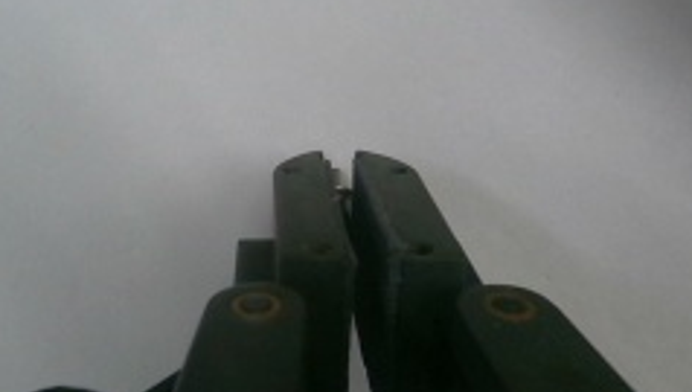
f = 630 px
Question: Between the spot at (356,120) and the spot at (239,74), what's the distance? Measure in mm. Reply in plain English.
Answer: Straight-line distance, the spot at (356,120) to the spot at (239,74): 24 mm.

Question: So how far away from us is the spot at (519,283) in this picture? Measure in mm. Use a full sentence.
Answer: The distance between the lens and the spot at (519,283) is 115 mm.

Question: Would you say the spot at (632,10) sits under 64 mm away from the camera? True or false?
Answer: false

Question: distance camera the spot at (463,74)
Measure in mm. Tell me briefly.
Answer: The camera depth at the spot at (463,74) is 122 mm.

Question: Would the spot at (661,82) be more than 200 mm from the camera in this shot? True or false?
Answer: false

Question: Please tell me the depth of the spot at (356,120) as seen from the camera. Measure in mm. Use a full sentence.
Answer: The camera is separated from the spot at (356,120) by 119 mm.

